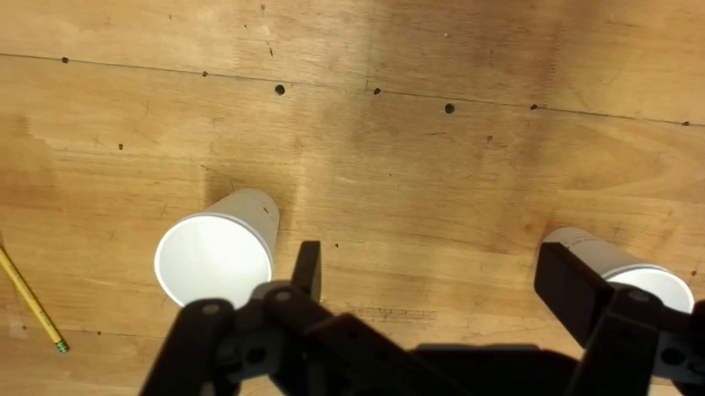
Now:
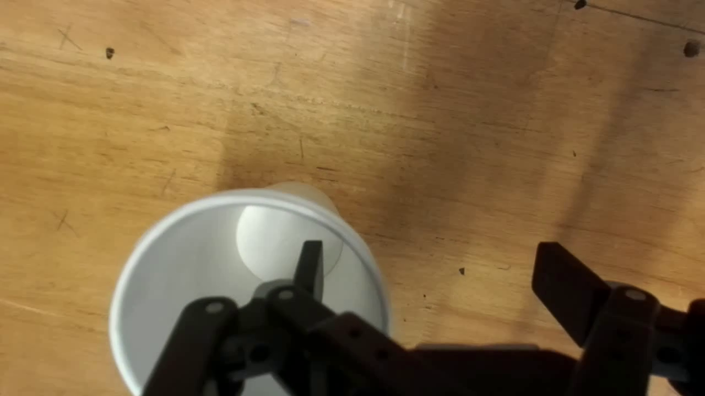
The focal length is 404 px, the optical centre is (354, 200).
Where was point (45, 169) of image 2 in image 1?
[98, 210]
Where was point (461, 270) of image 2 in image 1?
[336, 245]
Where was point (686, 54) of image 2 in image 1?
[447, 112]
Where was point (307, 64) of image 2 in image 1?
[227, 141]
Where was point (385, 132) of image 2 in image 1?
[277, 173]
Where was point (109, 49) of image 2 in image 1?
[120, 144]
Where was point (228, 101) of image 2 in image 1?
[187, 165]
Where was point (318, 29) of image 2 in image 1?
[229, 121]
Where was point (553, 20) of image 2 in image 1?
[362, 101]
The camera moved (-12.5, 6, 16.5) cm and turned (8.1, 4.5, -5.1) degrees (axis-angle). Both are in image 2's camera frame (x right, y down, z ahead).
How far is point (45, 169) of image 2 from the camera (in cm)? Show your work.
Same point in image 1: (98, 210)
Lens distortion: small
With the camera's turn undone = (98, 210) rotated by (-8.1, -4.5, 5.1) degrees = (46, 244)
Disparity in y = 244 − 169 = 75 px
Pixels from centre = 244 − 200 = 44 px
Depth = (focal length × move down − pixels from centre × move ahead) ÷ disparity = (404 × 6 − 44 × 16.5) ÷ 75 = (2424 − 726) ÷ 75 = 1698 ÷ 75 = 22.6 cm
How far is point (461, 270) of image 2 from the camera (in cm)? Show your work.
Same point in image 1: (336, 245)
Lens distortion: small
With the camera's turn undone = (336, 245) rotated by (-8.1, -4.5, 5.1) degrees = (296, 301)
Disparity in x = 296 − 461 = -165 px
Pixels from centre = 296 − 354 = -58 px
Depth = (focal length × move right − pixels from centre × move ahead) ÷ disparity = (404 × (-12.5) − (-58) × 16.5) ÷ (-165) = (-5050 − (-957)) ÷ (-165) = -4093 ÷ (-165) = 24.8 cm
